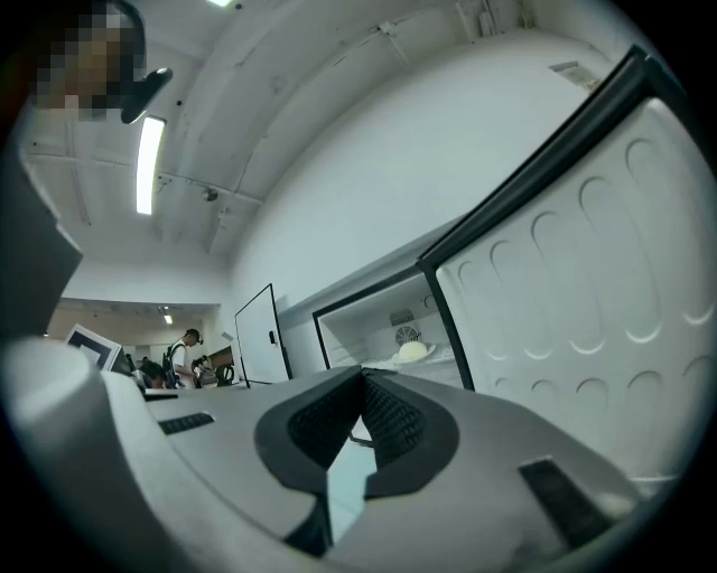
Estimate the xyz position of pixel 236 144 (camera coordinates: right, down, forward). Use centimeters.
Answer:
(-128.0, -145.0, 122.2)

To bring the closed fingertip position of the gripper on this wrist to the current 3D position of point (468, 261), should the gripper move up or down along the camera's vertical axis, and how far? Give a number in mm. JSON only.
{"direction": "up", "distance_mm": 84}

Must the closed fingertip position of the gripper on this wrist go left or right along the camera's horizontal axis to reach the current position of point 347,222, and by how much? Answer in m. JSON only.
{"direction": "left", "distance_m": 0.074}

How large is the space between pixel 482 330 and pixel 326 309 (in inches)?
16.08

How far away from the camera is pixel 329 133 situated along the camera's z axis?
1.298 meters

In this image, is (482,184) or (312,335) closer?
(482,184)

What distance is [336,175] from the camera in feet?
3.879

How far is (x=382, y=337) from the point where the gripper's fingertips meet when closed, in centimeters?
53.5

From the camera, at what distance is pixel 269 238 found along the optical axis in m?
1.709

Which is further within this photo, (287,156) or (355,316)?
(287,156)

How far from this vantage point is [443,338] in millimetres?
487

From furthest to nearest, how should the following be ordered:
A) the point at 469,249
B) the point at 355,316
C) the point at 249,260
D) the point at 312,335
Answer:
the point at 249,260, the point at 312,335, the point at 355,316, the point at 469,249

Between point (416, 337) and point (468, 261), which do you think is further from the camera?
point (416, 337)

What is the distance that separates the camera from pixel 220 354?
2819 mm

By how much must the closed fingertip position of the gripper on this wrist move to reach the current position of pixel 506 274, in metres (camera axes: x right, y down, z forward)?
(0.179, -0.064, 0.055)

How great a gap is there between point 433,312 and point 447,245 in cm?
33.6

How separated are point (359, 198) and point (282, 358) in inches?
51.02

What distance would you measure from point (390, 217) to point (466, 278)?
0.784 meters

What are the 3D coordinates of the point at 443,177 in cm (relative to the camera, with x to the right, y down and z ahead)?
(43.5, -56.0, 74.8)

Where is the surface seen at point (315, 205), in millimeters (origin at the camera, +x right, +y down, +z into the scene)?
(-366, -646, 1289)

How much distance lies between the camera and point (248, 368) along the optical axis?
1.659 metres

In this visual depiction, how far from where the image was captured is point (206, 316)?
9.539 ft

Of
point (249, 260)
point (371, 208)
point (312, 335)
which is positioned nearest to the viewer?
point (371, 208)

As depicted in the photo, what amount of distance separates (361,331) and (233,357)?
9.225 ft

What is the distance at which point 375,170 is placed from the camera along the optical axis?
0.983m

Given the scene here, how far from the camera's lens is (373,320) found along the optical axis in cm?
63.9

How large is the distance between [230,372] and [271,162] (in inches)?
84.17
